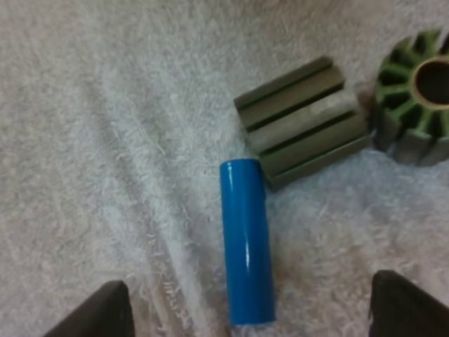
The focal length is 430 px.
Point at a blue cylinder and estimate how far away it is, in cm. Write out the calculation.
Pixel: (245, 227)
Edges: (225, 243), (269, 240)
Size in the image = sqrt((269 - 225)**2 + (243 - 240)**2) = 44 px
Actual size ~ 1.8 cm
Distance = focal length * actual size / size in the image = 430 * 1.8 / 44 = 17.6 cm
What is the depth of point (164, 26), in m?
0.216
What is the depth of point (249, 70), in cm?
20.1
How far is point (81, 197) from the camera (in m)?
0.204
